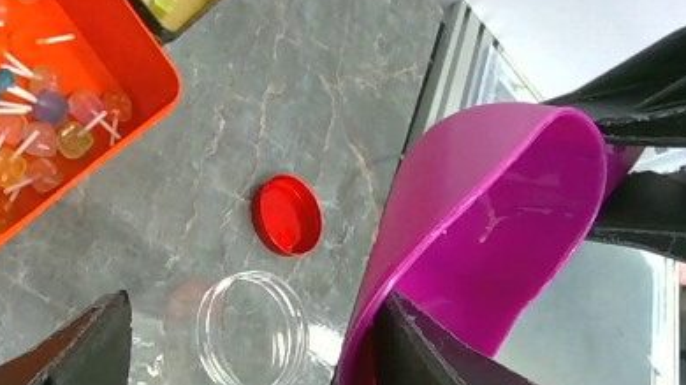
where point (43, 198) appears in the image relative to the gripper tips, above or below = above
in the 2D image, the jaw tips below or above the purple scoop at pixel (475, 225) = below
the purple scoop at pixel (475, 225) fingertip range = 8.6 cm
